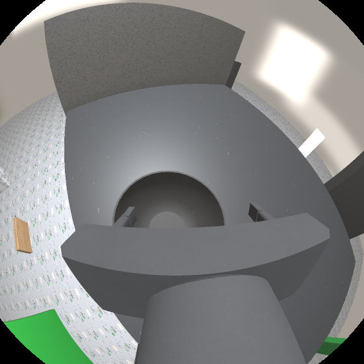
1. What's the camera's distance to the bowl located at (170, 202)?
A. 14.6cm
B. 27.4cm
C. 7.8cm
B. 27.4cm
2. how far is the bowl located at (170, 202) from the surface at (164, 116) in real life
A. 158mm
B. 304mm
B. 304mm
